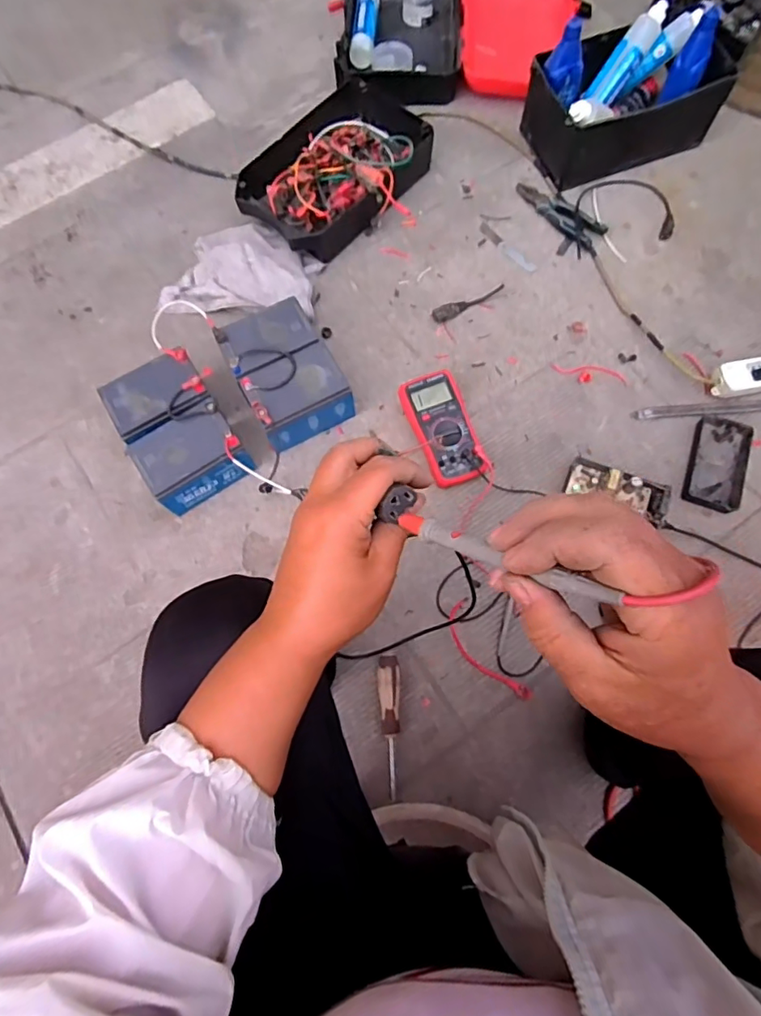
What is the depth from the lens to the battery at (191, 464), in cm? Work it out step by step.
Opposite edges: (143, 480), (227, 429)
True span parallel to the image plane ≈ 15.4 cm
Span in the image = √((227 - 143)² + (480 - 429)²) = 98 px
Focal length ≈ 530 px
Depth = focal length × true span / span in the image = 530 × 15.4 / 98 = 83.3 cm
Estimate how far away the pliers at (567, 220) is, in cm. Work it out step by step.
Opposite edges: (518, 182), (602, 237)
True span parallel to the image plane ≈ 19.1 cm
Span in the image = √((602 - 518)² + (237 - 182)²) = 100 px
Depth = focal length × true span / span in the image = 530 × 19.1 / 100 = 101.2 cm
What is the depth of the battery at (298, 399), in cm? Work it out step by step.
Opposite edges: (250, 352), (296, 446)
True span parallel to the image plane ≈ 16.8 cm
Span in the image = √((296 - 250)² + (446 - 352)²) = 105 px
Depth = focal length × true span / span in the image = 530 × 16.8 / 105 = 84.8 cm
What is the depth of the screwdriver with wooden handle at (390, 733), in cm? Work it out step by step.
Opposite edges: (391, 655), (391, 802)
True span parallel to the image plane ≈ 20.7 cm
Span in the image = 802 - 655 = 147 px
Depth = focal length × true span / span in the image = 530 × 20.7 / 147 = 74.6 cm
